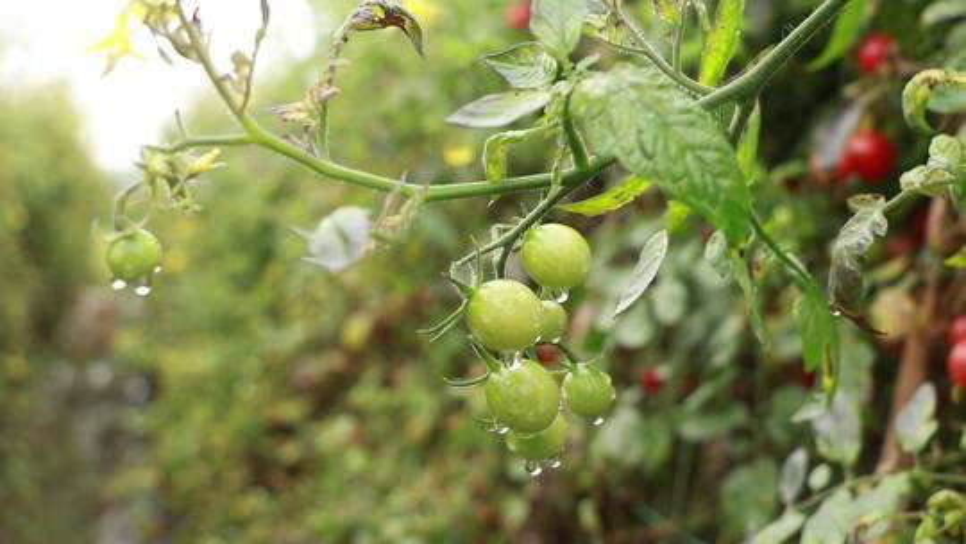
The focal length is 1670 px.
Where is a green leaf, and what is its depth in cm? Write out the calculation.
Position in the image: (666, 142)
Edge pixels: (589, 77), (748, 217)
Size in pixels = sqrt((748 - 589)**2 + (217 - 77)**2) = 212 px
Actual size ~ 5.4 cm
Distance = focal length * actual size / size in pixels = 1670 * 5.4 / 212 = 42.5 cm
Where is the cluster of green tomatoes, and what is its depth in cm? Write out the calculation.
Position in the image: (517, 339)
Edge pixels: (533, 228), (539, 473)
Size in pixels = sqrt((539 - 533)**2 + (473 - 228)**2) = 245 px
Actual size ~ 6.8 cm
Distance = focal length * actual size / size in pixels = 1670 * 6.8 / 245 = 46.4 cm
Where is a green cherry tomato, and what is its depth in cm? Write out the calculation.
Position in the image: (505, 315)
Edge pixels: (471, 297), (539, 333)
Size in pixels = sqrt((539 - 471)**2 + (333 - 297)**2) = 77 px
Actual size ~ 2.1 cm
Distance = focal length * actual size / size in pixels = 1670 * 2.1 / 77 = 45.5 cm
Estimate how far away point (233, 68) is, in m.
0.452
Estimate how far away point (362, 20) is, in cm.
50.3
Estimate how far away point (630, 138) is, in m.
0.420
